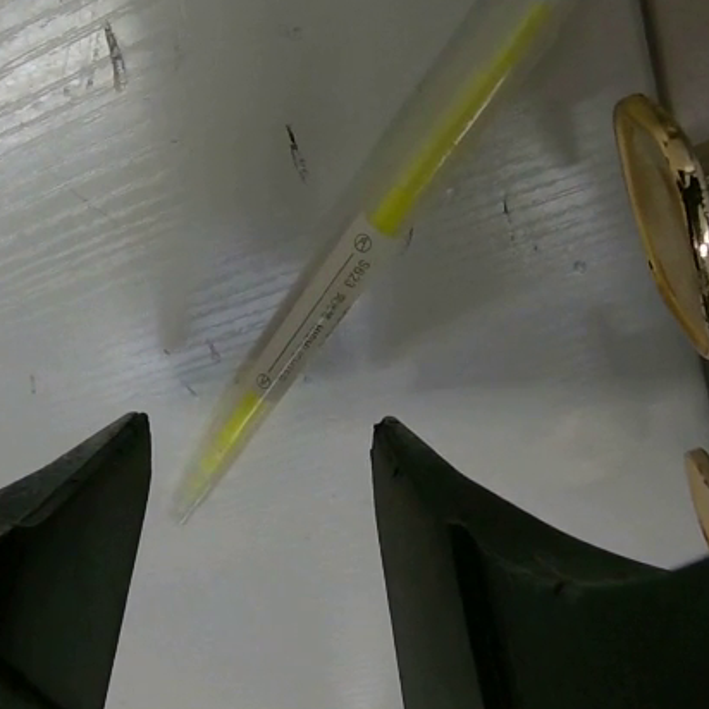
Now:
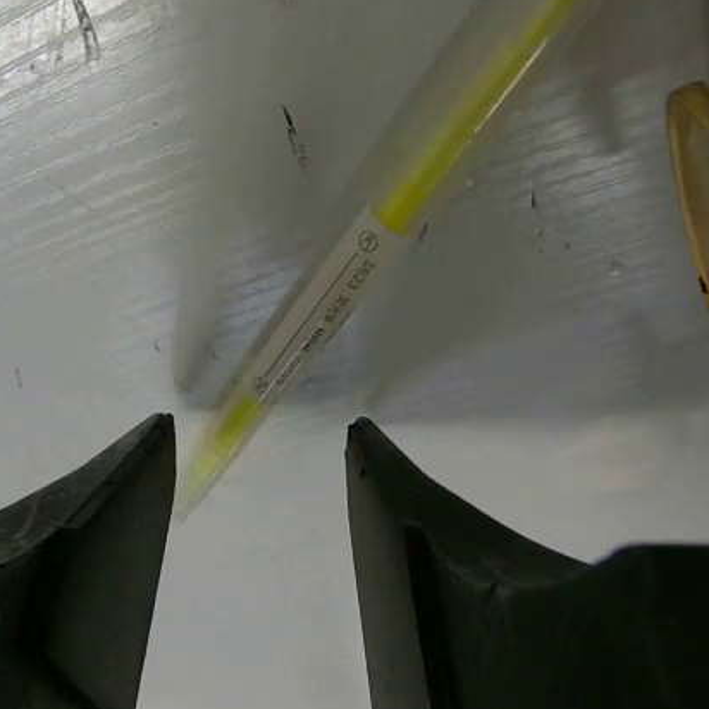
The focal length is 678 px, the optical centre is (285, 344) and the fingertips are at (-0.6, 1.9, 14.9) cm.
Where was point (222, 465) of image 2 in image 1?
[225, 464]
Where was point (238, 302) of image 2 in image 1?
[242, 305]
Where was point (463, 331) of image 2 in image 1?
[447, 326]
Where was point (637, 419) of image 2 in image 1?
[604, 409]
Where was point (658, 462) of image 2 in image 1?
[624, 449]
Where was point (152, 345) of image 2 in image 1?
[161, 347]
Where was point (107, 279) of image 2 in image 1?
[123, 285]
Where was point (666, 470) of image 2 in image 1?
[632, 457]
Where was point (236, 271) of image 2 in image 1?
[241, 275]
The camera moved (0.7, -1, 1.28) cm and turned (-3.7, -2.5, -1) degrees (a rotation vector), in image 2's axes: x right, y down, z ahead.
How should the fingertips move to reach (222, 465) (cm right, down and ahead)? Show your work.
Match in image 1: (225, 464)
Lens distortion: small
Without the rotation = (225, 464) rotated by (3.7, 2.5, 1) degrees = (253, 418)
Parallax in y = 418 - 465 = -47 px
Pixels from centre = 418 - 344 = 74 px
Depth = (focal length * move down - pixels from centre * move ahead) / parallax = (678 * (-1) - 74 * 1.28) / (-47) = (-678 - 94.72) / (-47) = -772.72 / (-47) = 16.4 cm
Right of the camera = (x - centre x) * depth / focal length = (222 - 285) * 16.4 / 678 = -1.5 cm
Down from the camera = (y - centre y) * depth / focal length = (465 - 344) * 16.4 / 678 = 2.9 cm
From the fingertips = (right, down, depth) - fingertips = (-1.5, 2.9, 16.4) - (-0.6, 1.9, 14.9) = (-0.9, 1.0, 1.5) cm
Is that point where the fingertips would close? maybe
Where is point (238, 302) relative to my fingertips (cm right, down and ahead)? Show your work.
Match in image 1: (242, 305)
Lens distortion: small
Without the rotation = (242, 305) rotated by (3.7, 2.5, 1) degrees = (273, 260)
Parallax in y = 260 - 302 = -42 px
Pixels from centre = 260 - 344 = -84 px
Depth = (focal length * move down - pixels from centre * move ahead) / parallax = (678 * (-1) - (-84) * 1.28) / (-42) = (-678 - (-107.52)) / (-42) = -570.48 / (-42) = 13.6 cm
Right of the camera = (x - centre x) * depth / focal length = (238 - 285) * 13.6 / 678 = -0.9 cm
Down from the camera = (y - centre y) * depth / focal length = (302 - 344) * 13.6 / 678 = -0.8 cm
From the fingertips = (right, down, depth) - fingertips = (-0.9, -0.8, 13.6) - (-0.6, 1.9, 14.9) = (-0.3, -2.7, -1.3) cm
Is that point where the fingertips would close? no
